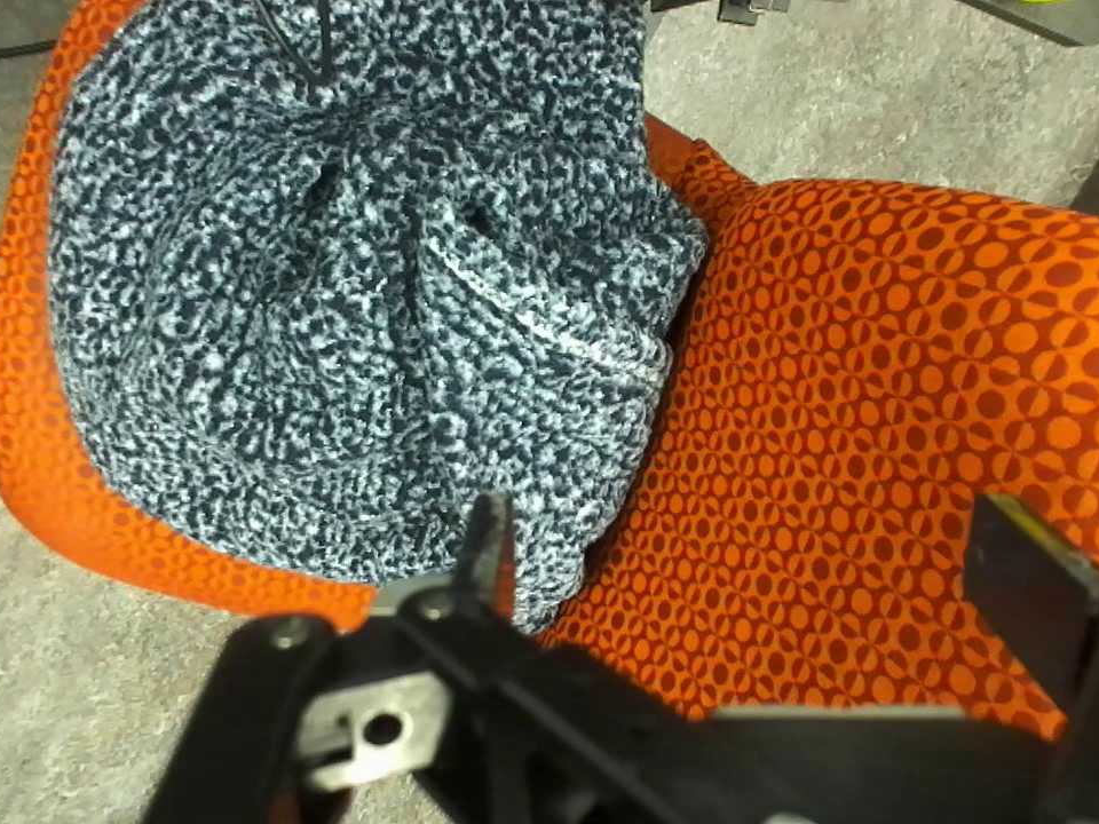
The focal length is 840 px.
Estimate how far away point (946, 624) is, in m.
0.380
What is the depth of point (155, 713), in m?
1.328
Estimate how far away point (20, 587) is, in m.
1.202
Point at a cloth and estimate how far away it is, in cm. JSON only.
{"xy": [374, 253], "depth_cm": 46.3}
